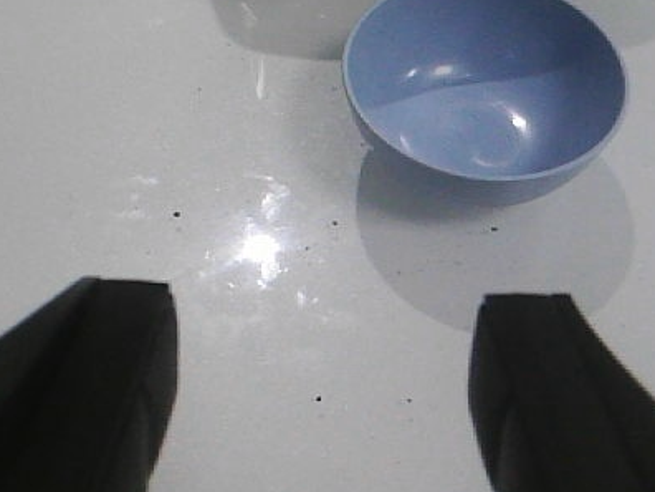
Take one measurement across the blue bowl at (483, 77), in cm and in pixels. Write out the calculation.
Actual size ≈ 13.4 cm
Edge pixels: (353, 30), (615, 128)
Size in the image = √((615 − 353)² + (128 − 30)²) = 280 px
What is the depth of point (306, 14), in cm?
49.3
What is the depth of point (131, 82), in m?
0.457
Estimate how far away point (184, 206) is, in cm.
40.5
